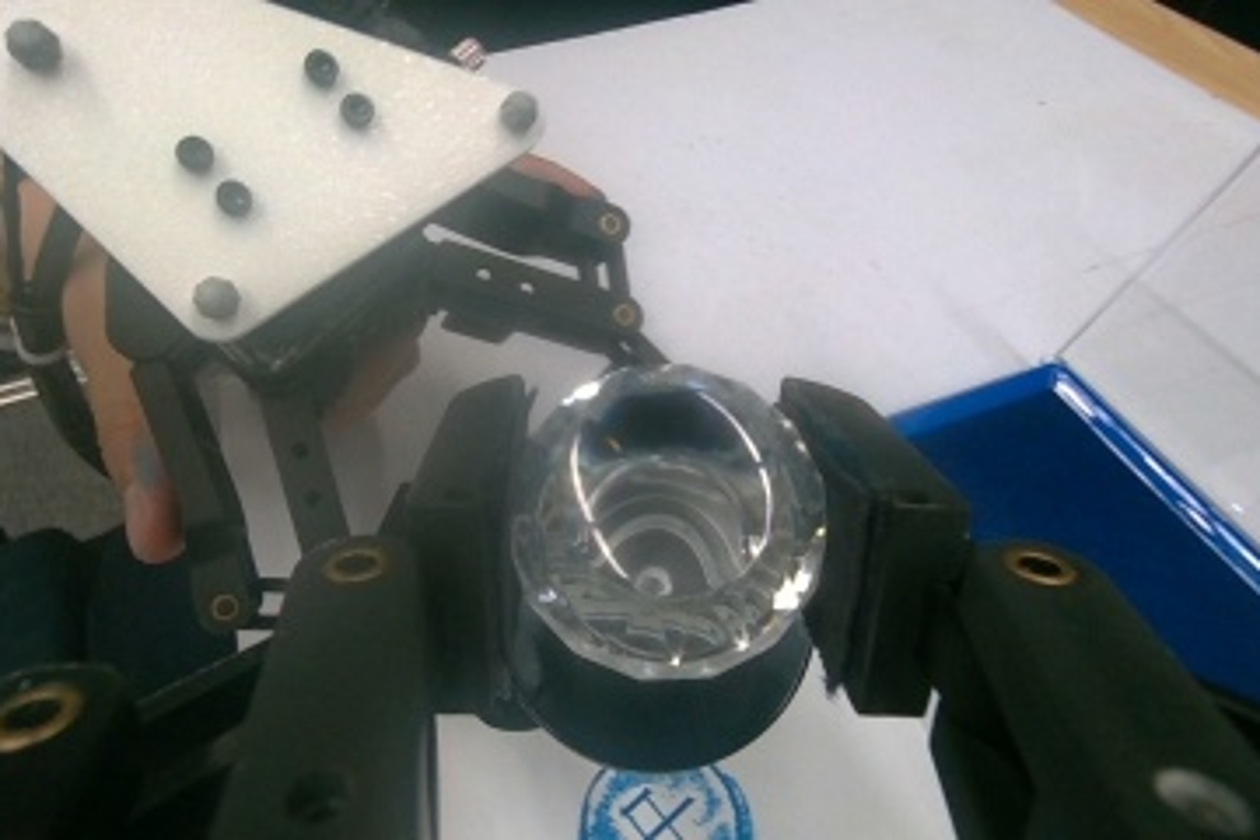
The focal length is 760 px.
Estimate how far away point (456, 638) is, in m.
0.076
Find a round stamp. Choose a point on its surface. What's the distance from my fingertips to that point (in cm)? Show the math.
Where the fingertips would meet: pixel (650, 464), depth ≈ 11.2 cm
Round stamp: pixel (645, 806), depth ≈ 19.1 cm
Ahead = object depth - fingertip depth = 19.1 - 11.2 = 7.9 cm
Right of the fingertips ≈ 0.5 cm
Down from the fingertips ≈ 9.1 cm
Distance = √(ahead² + right² + down²) = √(7.9² + 0.5² + 9.1²) = 12.1 cm
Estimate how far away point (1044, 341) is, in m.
0.286
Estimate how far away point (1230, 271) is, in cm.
30.6
